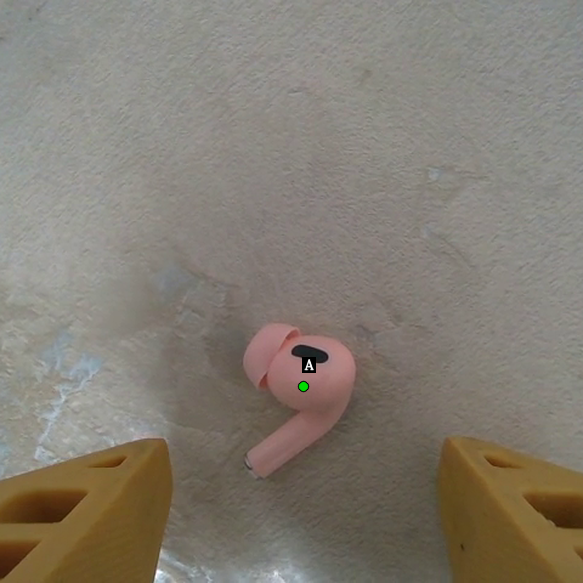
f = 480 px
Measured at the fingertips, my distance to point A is 1.7 cm.
